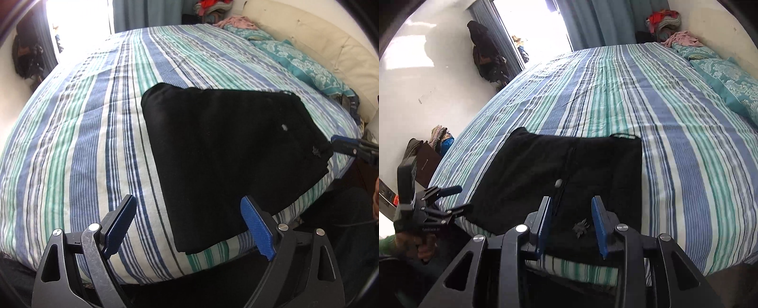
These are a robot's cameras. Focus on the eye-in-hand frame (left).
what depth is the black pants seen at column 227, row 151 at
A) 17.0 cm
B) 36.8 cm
A
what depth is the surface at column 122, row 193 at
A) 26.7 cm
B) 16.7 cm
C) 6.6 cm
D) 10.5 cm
B
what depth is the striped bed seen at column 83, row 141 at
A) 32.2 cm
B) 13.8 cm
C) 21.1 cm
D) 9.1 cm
C
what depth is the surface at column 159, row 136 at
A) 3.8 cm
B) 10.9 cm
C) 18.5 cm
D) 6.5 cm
C
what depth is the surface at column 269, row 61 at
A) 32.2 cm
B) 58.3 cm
B
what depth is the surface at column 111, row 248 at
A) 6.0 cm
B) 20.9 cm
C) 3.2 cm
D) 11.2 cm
A
